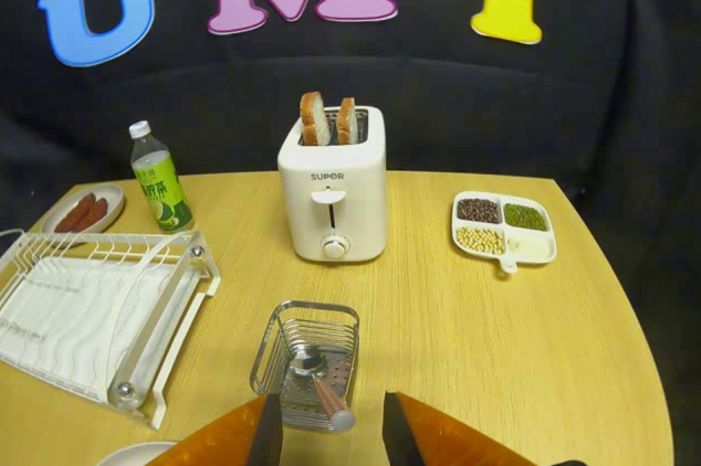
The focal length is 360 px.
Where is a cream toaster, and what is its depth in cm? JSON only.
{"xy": [330, 173], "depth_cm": 36.5}
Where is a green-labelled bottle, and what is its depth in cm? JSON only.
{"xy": [153, 165], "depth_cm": 45.0}
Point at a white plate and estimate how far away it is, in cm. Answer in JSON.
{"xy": [104, 190], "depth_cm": 65.8}
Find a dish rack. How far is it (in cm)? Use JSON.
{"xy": [80, 308], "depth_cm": 40.8}
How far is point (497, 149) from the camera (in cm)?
69.2
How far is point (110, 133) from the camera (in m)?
0.681
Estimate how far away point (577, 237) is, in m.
0.447
